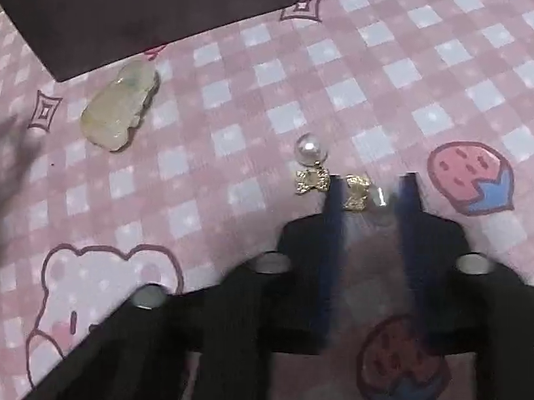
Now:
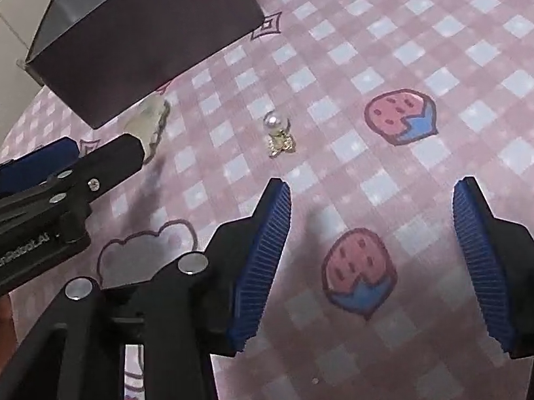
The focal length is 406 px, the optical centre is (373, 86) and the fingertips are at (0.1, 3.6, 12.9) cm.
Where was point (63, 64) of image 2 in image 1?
out of view
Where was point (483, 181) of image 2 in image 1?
out of view
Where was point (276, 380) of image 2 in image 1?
out of view
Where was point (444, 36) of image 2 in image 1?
[525, 85]
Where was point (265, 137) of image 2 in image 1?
[292, 164]
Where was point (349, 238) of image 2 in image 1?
[394, 325]
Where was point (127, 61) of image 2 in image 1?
[118, 6]
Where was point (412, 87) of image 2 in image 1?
[488, 143]
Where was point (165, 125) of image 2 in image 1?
[150, 106]
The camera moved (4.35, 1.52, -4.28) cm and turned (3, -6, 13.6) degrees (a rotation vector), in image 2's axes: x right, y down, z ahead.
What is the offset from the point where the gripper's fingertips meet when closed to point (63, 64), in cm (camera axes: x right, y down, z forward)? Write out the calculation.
Same point in image 1: out of view, so can't triangulate
Depth by eye: about 18.8 cm
Right of the camera: about -18.4 cm
Down from the camera: about -1.3 cm
Offset = (right, down, depth) - fingertips = (-18.4, -1.3, 18.8) - (0.1, 3.6, 12.9) = (-18.5, -4.9, 5.9) cm
Would closing now pinch that exact spot? no
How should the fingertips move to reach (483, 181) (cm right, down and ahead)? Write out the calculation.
Same point in image 1: out of view, so can't triangulate
Depth by eye: about 14.3 cm
Right of the camera: about 4.0 cm
Down from the camera: about 3.5 cm
Offset = (right, down, depth) - fingertips = (4.0, 3.5, 14.3) - (0.1, 3.6, 12.9) = (3.9, -0.1, 1.4) cm
Would closing now pinch that exact spot? maybe
